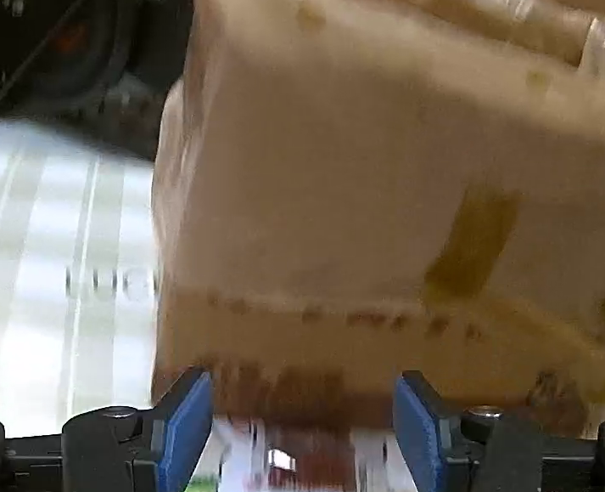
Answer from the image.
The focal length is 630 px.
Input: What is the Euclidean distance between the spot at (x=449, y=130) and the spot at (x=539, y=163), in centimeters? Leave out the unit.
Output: 4.3
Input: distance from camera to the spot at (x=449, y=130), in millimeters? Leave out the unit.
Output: 224
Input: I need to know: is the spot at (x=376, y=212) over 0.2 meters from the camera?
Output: Yes.
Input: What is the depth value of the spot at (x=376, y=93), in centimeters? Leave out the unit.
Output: 21.3
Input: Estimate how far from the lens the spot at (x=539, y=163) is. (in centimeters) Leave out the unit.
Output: 23.7
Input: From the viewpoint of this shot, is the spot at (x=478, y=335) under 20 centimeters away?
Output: No.
